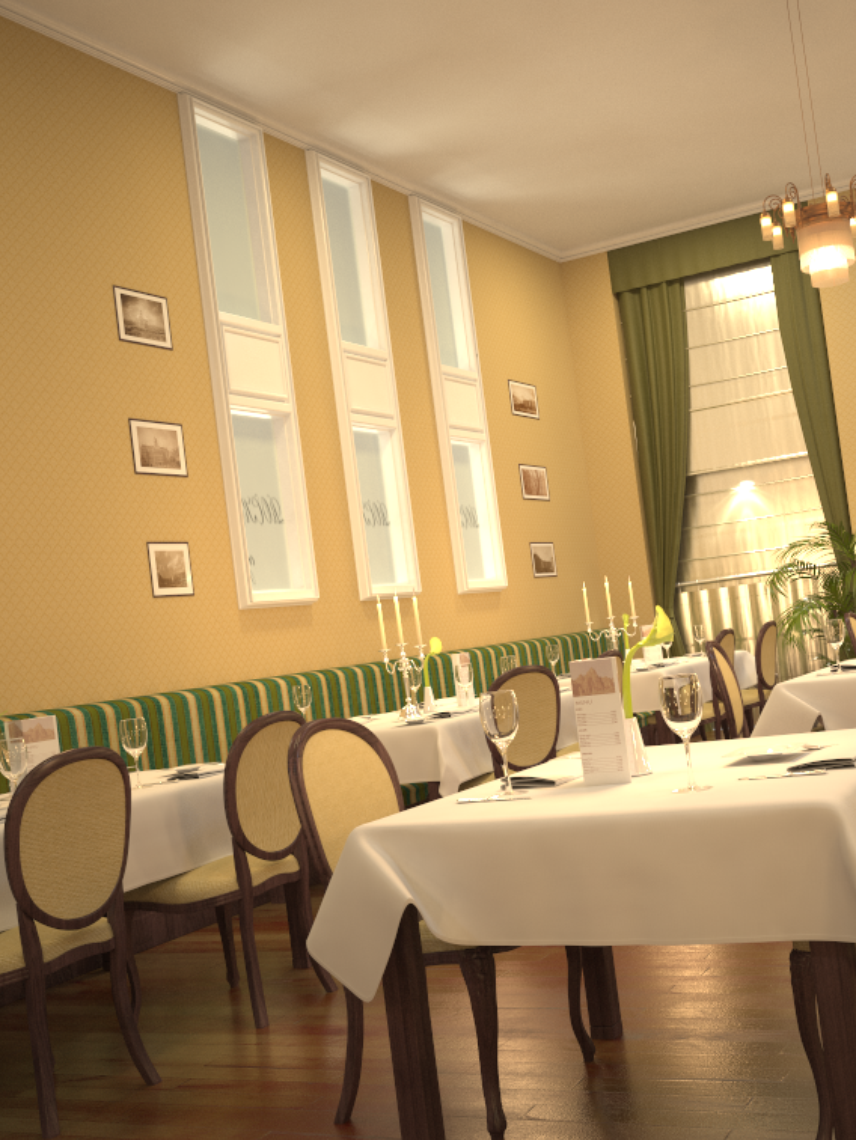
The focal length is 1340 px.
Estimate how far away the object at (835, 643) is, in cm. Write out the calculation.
Edge pixels: (842, 617), (836, 668)
Physical size ≈ 21.8 cm
Size in pixels = √((842 − 836)² + (668 − 617)²) = 51 px
Depth = focal length × physical size / size in pixels = 1340 × 21.8 / 51 = 572.8 cm
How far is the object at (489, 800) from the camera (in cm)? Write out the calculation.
Edge pixels: (457, 801), (530, 798)
Physical size ≈ 15.8 cm
Size in pixels = √((530 − 457)² + (801 − 798)²) = 73 px
Depth = focal length × physical size / size in pixels = 1340 × 15.8 / 73 = 290.0 cm
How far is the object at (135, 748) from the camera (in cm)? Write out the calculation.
Edge pixels: (130, 718), (141, 786)
Physical size ≈ 22.8 cm
Size in pixels = √((141 − 130)² + (786 − 718)²) = 69 px
Depth = focal length × physical size / size in pixels = 1340 × 22.8 / 69 = 442.8 cm
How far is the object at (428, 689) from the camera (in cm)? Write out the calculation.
Edge pixels: (434, 637), (428, 714)
Physical size ≈ 39.0 cm
Size in pixels = √((434 − 428)² + (714 − 637)²) = 77 px
Depth = focal length × physical size / size in pixels = 1340 × 39.0 / 77 = 678.7 cm
